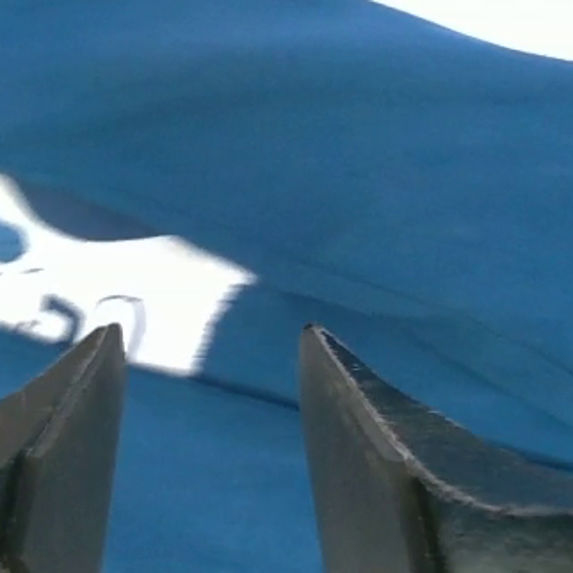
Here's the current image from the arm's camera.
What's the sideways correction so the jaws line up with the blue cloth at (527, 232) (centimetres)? 8.9 right
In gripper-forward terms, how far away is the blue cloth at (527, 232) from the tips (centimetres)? 5.0
